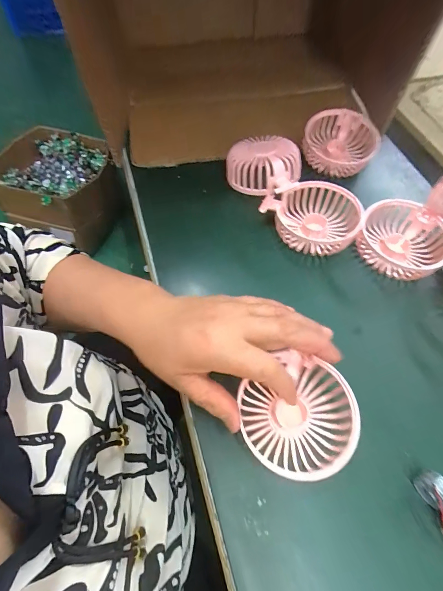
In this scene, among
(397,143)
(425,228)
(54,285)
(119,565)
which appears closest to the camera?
(119,565)

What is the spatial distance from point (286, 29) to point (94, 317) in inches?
29.51

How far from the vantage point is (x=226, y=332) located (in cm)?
21.8

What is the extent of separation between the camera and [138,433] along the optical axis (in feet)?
1.09

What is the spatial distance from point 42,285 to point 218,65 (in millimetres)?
510

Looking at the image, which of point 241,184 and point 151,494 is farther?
point 241,184

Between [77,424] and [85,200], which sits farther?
[85,200]

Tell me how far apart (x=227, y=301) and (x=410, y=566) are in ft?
0.74

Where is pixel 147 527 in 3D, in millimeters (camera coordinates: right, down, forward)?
(-66, 208, 279)

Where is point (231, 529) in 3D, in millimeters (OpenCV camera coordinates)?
(7, 168, 224)

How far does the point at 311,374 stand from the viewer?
0.891 ft

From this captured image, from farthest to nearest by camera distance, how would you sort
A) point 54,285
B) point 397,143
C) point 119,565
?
point 397,143, point 54,285, point 119,565

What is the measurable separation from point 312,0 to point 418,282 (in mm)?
437

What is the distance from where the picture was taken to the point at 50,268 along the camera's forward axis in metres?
0.31

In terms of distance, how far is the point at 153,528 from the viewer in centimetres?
28.3

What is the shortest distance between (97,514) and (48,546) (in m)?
0.05

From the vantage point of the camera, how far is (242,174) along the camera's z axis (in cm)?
37.4

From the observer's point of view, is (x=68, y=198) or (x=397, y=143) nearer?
(x=397, y=143)

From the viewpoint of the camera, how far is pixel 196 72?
584 mm

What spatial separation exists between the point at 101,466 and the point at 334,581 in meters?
0.19

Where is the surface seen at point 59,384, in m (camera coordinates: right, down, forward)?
(-0.126, 0.069, 0.243)

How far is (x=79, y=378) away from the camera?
267 millimetres

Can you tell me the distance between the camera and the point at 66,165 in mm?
1393
